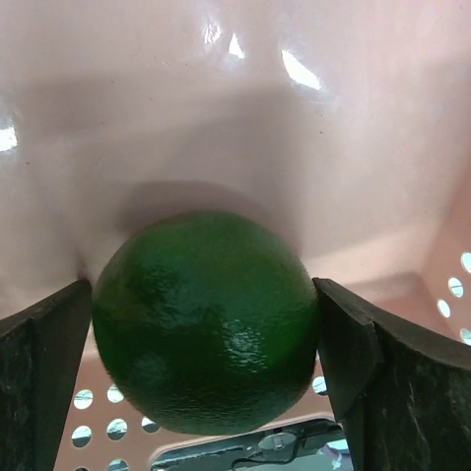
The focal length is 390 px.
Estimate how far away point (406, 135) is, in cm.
12.6
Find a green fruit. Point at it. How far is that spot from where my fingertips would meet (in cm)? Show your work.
Where the fingertips would meet: at (199, 286), depth: about 14.9 cm
Green fruit: at (206, 320), depth: about 10.5 cm
Forward = object depth - fingertip depth = 10.5 - 14.9 = -4.4 cm
Right of the fingertips: about 0.4 cm
Down from the fingertips: about 0.4 cm
Straight-line distance = sqrt(forward^2 + right^2 + down^2) = sqrt((-4.4)^2 + 0.4^2 + 0.4^2) = 4.4 cm
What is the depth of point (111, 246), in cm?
13.7
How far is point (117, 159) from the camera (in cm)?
11.4
